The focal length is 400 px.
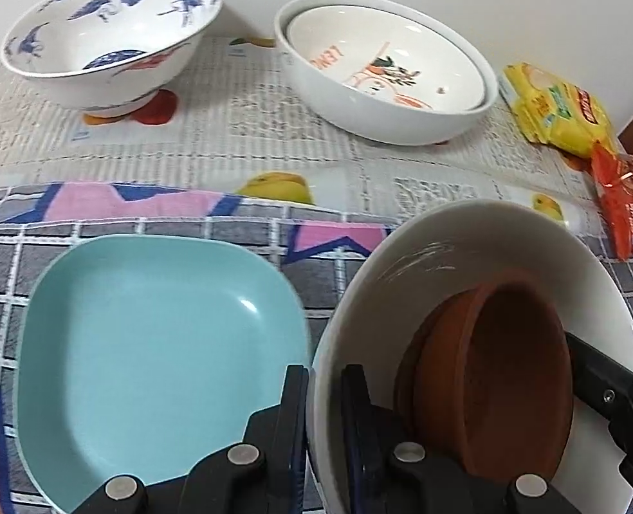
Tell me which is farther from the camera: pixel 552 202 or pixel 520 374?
pixel 552 202

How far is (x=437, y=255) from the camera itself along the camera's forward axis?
0.394 feet

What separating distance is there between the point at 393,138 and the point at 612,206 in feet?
0.799

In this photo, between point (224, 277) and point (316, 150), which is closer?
point (224, 277)

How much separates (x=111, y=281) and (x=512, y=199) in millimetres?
314

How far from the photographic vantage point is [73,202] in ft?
0.732

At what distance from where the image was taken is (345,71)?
0.346 m

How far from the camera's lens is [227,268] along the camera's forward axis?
0.195m

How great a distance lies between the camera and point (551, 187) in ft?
1.156

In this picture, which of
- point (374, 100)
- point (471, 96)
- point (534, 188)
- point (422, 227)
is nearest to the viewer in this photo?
point (422, 227)

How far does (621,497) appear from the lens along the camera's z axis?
0.276 ft

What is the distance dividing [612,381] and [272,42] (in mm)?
405

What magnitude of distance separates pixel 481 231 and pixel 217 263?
0.127 m

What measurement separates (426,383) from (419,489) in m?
0.029

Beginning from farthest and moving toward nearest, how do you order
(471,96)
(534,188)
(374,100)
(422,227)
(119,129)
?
(534,188)
(471,96)
(119,129)
(374,100)
(422,227)

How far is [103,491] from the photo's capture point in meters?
0.059

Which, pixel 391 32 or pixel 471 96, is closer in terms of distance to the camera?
pixel 471 96

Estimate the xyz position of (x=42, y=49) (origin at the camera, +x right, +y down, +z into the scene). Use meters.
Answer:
(-0.237, -0.183, 0.246)

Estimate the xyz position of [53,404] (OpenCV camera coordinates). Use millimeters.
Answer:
(-133, 72, 157)

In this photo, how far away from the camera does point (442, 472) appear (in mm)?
67

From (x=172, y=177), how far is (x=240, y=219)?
0.217ft

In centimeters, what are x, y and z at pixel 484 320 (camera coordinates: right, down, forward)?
(5.2, 1.9, 11.4)

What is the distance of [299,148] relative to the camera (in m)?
0.298
